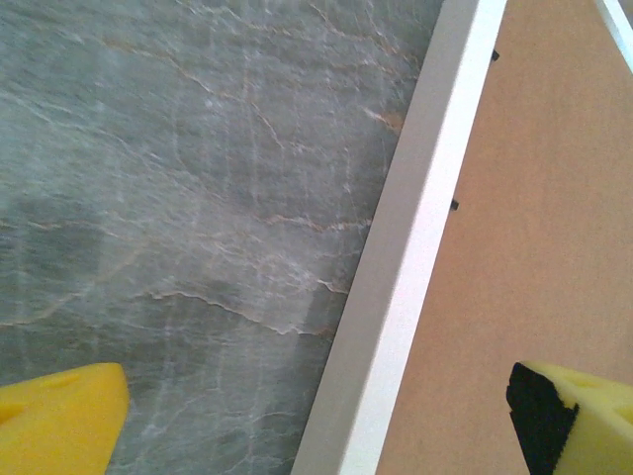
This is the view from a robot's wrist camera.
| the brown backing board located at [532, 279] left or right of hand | right |
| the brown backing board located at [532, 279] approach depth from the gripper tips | 13.1 centimeters |
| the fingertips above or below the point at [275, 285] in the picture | below |
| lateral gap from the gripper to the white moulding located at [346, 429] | right by 1.1 centimeters |
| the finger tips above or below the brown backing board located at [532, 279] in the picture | below |
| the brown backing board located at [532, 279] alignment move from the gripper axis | right by 12.9 centimeters, down by 5.1 centimeters |
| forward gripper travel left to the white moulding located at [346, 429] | 2.6 centimeters |
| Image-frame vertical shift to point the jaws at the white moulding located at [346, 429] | down |
